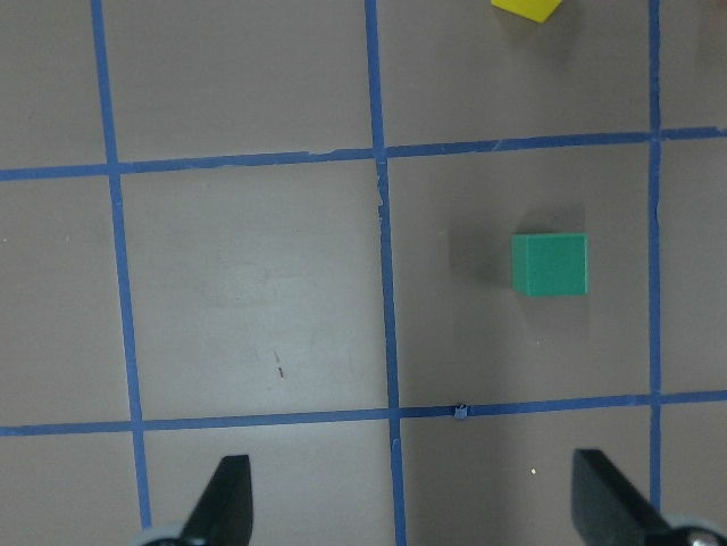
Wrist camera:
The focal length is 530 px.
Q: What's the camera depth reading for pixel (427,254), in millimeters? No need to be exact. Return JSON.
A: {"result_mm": 474}
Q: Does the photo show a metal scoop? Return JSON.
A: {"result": false}
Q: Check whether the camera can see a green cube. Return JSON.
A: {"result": true}
